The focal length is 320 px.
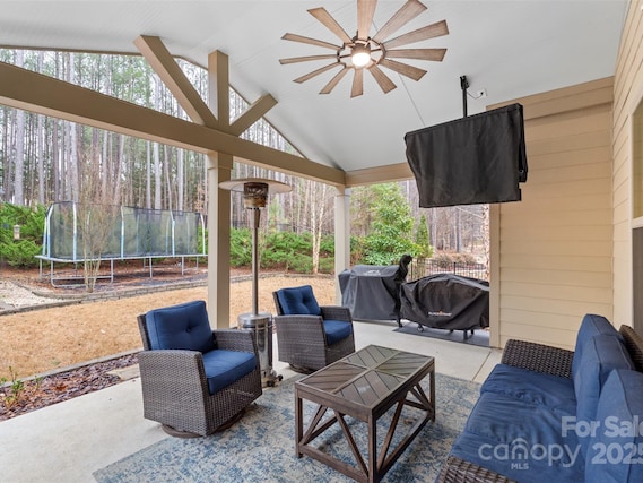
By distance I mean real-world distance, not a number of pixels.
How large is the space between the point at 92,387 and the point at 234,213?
4983mm

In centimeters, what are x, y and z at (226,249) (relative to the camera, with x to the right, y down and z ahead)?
(-118, 10, 396)

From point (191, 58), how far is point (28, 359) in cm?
398

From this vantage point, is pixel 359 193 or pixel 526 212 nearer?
pixel 526 212

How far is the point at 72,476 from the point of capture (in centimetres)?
191

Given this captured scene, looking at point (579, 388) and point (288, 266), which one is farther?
point (288, 266)

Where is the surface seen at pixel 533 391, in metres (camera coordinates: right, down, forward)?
(1.37, 0.97, 2.09)

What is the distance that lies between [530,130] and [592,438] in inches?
156

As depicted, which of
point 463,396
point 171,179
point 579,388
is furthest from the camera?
point 171,179

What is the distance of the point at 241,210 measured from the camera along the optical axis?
24.8 feet

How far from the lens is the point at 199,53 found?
3.91m

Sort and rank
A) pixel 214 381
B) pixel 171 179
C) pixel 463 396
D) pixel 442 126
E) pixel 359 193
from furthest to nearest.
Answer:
pixel 359 193 → pixel 171 179 → pixel 442 126 → pixel 463 396 → pixel 214 381

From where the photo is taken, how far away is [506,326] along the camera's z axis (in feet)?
14.2

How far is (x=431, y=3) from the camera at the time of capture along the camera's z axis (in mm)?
3037

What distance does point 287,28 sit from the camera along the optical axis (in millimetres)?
3443

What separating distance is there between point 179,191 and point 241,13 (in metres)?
3.63

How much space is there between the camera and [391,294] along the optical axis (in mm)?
5380

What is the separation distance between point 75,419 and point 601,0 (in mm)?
5662

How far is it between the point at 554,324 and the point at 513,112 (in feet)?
8.59

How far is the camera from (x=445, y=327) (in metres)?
4.77

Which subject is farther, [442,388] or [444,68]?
[444,68]

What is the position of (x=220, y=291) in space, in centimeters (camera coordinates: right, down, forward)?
(-124, 61, 391)

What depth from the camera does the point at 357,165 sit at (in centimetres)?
613
